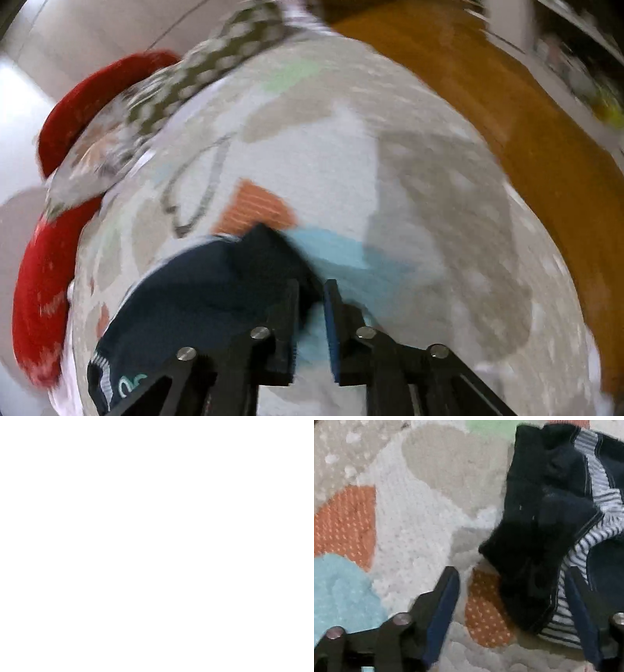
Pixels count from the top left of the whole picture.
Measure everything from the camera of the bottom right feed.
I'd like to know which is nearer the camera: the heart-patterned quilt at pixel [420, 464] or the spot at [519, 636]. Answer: spot at [519, 636]
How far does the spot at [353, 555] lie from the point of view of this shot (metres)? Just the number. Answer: 0.164
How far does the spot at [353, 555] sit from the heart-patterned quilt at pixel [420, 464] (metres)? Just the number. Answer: 0.105
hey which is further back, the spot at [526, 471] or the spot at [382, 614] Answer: spot at [526, 471]
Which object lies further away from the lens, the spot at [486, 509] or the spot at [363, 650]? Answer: spot at [486, 509]
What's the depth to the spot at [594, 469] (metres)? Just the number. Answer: 0.231
